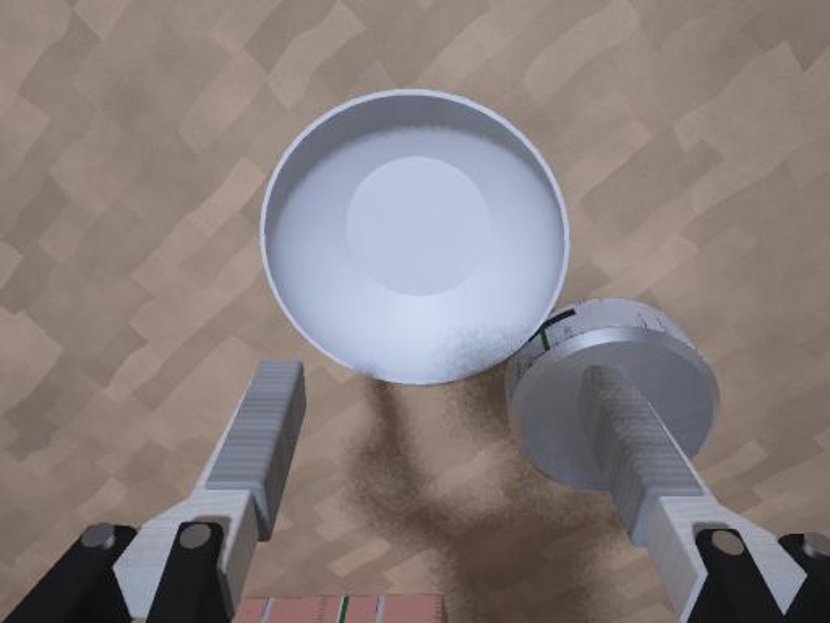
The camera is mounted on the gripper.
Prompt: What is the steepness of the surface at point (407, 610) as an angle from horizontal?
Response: 90°

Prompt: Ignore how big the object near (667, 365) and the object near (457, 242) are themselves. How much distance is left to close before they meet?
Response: 1 cm

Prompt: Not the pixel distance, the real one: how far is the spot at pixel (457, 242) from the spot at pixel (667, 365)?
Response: 10 cm

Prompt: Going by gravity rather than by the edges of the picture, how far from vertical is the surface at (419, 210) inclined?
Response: 90°

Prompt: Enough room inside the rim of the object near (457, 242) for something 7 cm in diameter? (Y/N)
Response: Y

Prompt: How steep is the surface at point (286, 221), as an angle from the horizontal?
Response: 57°

